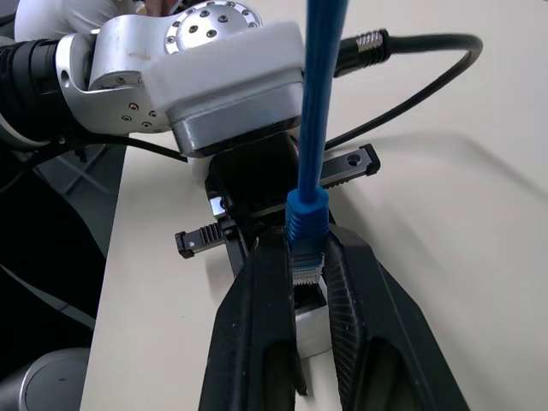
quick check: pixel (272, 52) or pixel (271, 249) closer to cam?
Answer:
Pretty sure it's pixel (271, 249).
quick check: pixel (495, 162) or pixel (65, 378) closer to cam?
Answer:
Pretty sure it's pixel (495, 162).
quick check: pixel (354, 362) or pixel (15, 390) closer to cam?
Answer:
Pretty sure it's pixel (354, 362).
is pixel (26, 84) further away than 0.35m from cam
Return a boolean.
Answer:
false
